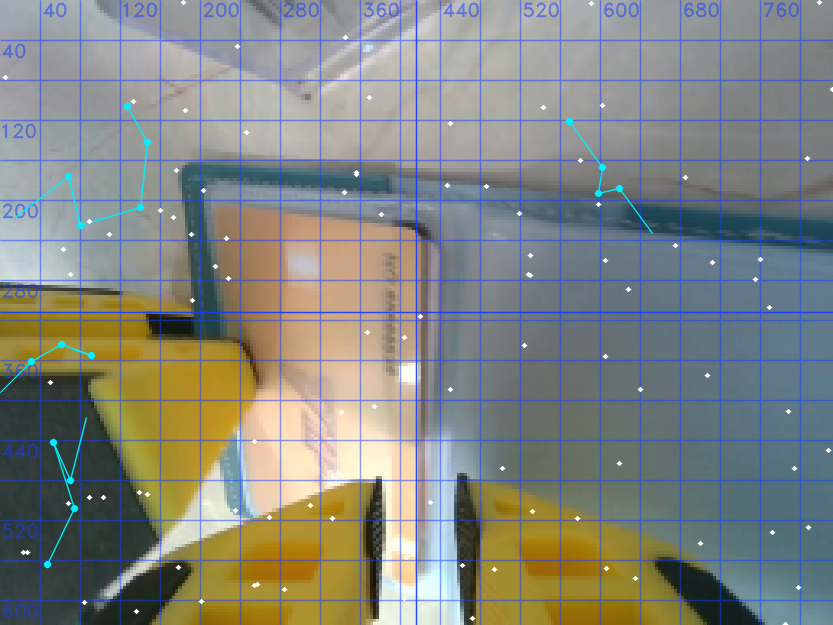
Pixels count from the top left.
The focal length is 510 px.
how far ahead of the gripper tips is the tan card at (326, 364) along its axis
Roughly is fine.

Approx. 30 millimetres.

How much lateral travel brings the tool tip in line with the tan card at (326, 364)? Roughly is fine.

Looks like 21 millimetres left.

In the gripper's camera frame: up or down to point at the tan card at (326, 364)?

Move the hand up.

